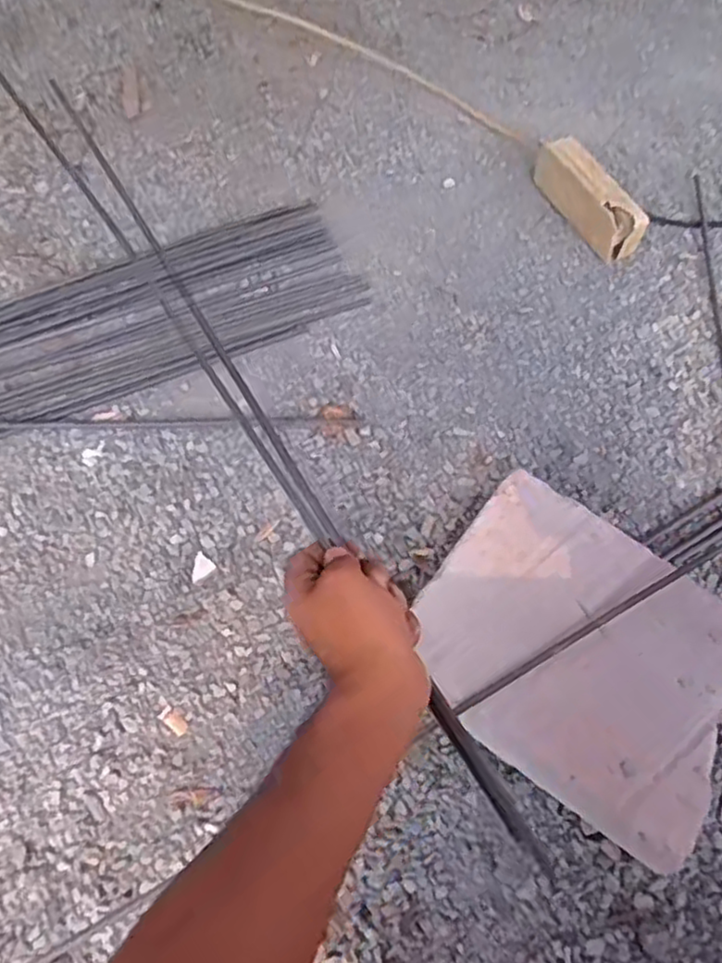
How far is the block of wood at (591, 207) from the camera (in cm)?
83.8
